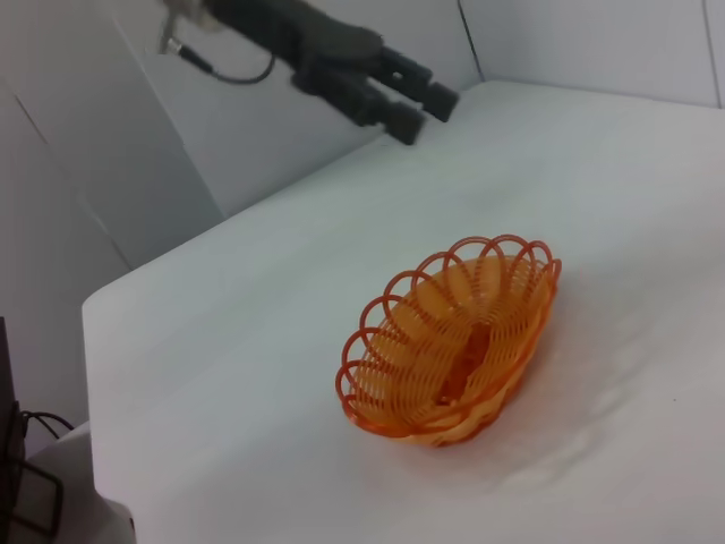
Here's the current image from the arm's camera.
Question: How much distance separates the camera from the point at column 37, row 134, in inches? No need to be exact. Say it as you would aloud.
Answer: forty-one inches

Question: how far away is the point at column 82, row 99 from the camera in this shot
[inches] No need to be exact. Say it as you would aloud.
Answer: forty-one inches

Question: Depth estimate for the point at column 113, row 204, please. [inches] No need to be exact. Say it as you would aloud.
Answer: forty-four inches

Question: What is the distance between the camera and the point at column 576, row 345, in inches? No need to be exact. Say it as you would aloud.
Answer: sixteen inches

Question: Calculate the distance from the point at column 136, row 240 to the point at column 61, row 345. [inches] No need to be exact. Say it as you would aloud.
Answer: nine inches

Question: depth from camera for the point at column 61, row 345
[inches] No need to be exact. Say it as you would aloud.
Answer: forty-seven inches

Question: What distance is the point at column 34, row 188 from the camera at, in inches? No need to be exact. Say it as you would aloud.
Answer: forty-three inches

